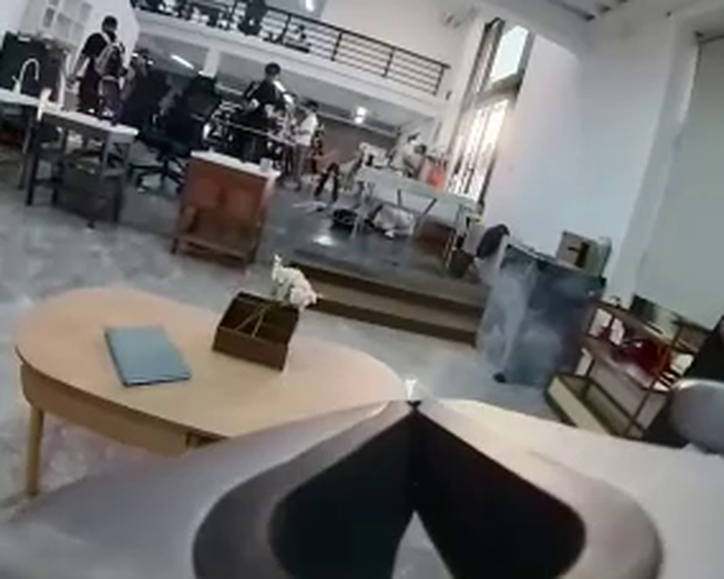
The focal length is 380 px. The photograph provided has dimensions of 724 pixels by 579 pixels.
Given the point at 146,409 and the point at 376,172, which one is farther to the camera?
the point at 376,172

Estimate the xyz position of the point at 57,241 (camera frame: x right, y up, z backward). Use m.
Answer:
(-1.985, 0.225, -2.178)

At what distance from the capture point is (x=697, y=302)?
162.3cm

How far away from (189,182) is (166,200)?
0.546m

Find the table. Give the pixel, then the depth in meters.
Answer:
(202, 399), 0.808 meters

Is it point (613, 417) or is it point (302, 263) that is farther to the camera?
point (302, 263)

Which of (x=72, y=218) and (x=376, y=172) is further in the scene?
(x=376, y=172)

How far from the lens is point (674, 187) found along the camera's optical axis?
1.800 metres

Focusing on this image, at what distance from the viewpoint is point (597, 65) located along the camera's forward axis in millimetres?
2290

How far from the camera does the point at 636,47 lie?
6.191 feet

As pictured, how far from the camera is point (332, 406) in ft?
3.028

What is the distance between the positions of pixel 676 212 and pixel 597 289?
664 mm

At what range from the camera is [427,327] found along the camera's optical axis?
2.642 meters

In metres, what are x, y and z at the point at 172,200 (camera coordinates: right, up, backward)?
(-1.568, 0.678, -2.948)

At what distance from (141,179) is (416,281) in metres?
2.565

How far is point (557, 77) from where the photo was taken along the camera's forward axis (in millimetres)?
2840

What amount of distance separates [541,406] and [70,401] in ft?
6.926

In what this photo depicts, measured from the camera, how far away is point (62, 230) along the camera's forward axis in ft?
7.675
